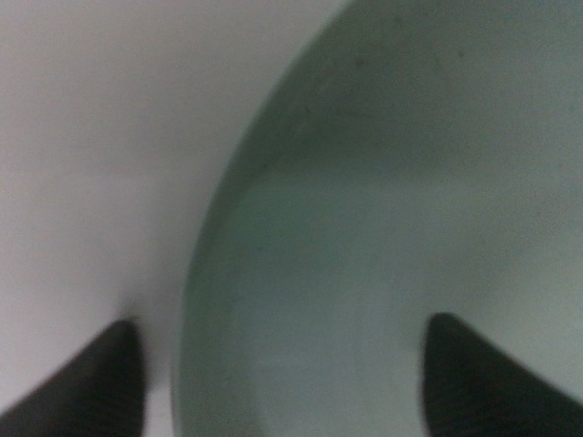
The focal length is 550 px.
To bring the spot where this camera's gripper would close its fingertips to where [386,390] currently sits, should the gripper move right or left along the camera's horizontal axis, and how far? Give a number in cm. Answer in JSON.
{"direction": "right", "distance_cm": 2.5}

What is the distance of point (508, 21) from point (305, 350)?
0.266 ft

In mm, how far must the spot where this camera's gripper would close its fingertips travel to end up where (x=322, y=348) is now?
11

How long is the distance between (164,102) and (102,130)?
0.013 meters

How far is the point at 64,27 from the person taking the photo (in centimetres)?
9.6

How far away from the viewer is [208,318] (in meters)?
0.117

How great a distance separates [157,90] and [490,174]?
7.2 cm

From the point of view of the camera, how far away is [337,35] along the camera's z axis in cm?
10.8

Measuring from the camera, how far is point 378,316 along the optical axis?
126 millimetres

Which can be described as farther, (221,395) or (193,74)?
(221,395)

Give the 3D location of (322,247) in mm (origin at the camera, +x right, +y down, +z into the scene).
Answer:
(7, 6, 118)

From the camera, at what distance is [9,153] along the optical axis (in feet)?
0.326

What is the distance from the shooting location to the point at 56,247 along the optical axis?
0.347 ft

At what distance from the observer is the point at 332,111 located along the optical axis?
11.1 centimetres

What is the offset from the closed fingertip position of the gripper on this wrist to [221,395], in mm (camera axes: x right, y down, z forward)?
(-13, 8, 3)

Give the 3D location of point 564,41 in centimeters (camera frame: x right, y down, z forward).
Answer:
(5.7, -3.7, 11.8)

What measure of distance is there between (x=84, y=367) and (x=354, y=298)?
0.059 meters

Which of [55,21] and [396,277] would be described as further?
[396,277]

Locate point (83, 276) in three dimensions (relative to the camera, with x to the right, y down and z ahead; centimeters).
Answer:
(-4.2, 1.2, 10.8)

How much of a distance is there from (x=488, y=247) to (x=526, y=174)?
0.018m

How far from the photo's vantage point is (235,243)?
4.45 inches

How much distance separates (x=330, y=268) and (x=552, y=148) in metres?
0.055

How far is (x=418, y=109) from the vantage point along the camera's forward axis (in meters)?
0.115
